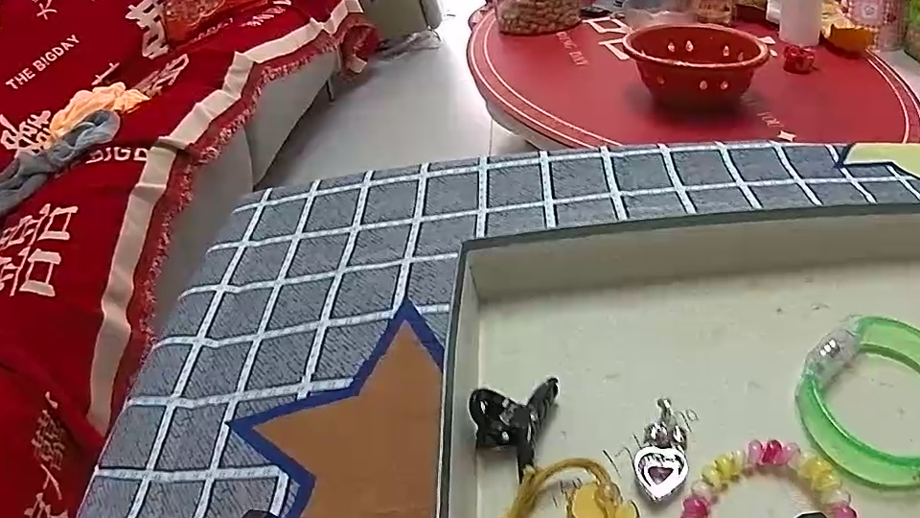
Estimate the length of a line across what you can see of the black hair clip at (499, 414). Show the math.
True size ~ 2.6 cm
Opposite edges: (469, 404), (539, 429)
Size in the image = sqrt((539 - 469)**2 + (429 - 404)**2) = 74 px
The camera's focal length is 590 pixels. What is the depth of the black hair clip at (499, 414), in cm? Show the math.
Distance from the camera = focal length * true size / size in the image = 590 * 2.6 / 74 = 20.7 cm
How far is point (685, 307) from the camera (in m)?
0.258
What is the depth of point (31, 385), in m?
0.549
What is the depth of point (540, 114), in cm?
69.3
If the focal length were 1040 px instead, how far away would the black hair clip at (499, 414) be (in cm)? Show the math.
Distance from the camera = focal length * true size / size in the image = 1040 * 2.6 / 74 = 36.5 cm
